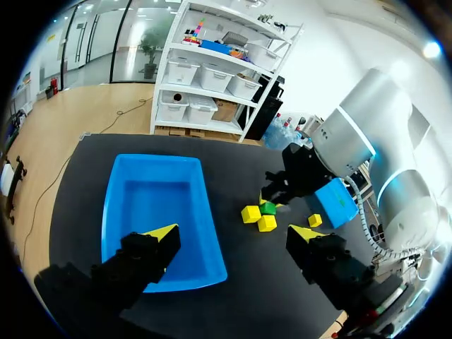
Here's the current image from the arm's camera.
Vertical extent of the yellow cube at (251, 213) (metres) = 0.028
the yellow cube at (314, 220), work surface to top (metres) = 0.031
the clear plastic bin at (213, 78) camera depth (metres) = 1.163
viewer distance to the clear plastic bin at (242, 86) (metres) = 1.308
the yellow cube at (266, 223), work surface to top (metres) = 0.030
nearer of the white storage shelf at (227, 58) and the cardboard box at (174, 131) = white storage shelf
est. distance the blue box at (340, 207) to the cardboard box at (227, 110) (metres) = 1.539
